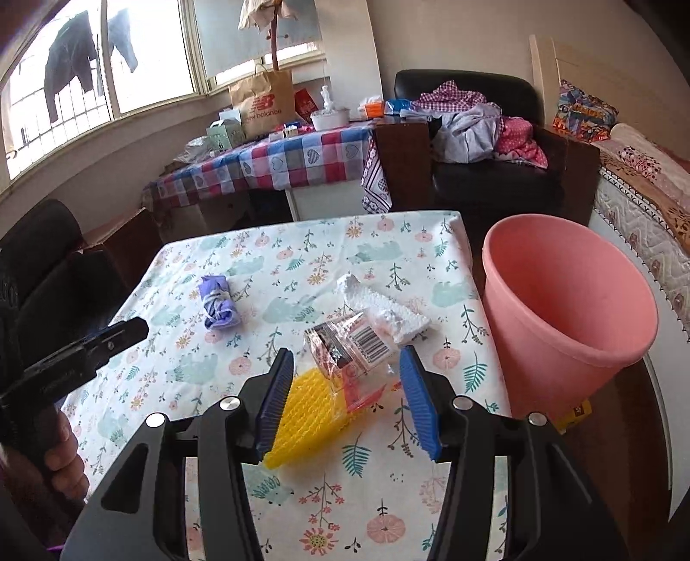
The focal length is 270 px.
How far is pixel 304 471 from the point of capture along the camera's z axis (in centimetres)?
14.5

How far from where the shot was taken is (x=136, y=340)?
5.93 inches

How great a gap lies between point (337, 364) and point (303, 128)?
1.169m

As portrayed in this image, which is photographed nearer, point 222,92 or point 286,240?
point 286,240

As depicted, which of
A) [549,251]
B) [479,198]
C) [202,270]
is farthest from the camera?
[479,198]

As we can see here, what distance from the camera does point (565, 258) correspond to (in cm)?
26.4

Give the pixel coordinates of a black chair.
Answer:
(52, 276)

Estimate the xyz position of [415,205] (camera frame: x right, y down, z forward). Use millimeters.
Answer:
(251, -288, 923)

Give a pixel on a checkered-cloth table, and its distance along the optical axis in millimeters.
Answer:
(268, 164), 961 millimeters

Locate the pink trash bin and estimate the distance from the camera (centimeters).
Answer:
(569,311), 28.4 centimeters

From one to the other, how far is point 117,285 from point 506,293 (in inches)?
33.21

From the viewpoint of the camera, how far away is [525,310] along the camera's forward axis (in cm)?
16.4

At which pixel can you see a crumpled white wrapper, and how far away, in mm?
(388, 309), 227 mm

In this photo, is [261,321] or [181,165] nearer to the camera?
[261,321]

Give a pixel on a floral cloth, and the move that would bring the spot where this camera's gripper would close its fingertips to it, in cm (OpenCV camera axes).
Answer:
(302, 255), offset (-5.8, -7.5, 21.4)

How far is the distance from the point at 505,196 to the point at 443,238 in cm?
71.2

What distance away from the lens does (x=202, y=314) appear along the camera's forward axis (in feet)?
0.936

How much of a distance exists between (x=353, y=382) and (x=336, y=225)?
0.836 ft

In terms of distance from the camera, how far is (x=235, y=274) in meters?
0.336

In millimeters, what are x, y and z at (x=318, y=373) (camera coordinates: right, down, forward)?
(-21, 66, 188)

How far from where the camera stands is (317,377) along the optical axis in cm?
18.6

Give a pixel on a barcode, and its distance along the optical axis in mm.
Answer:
[371, 345], 164 mm

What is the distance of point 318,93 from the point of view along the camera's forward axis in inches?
52.96
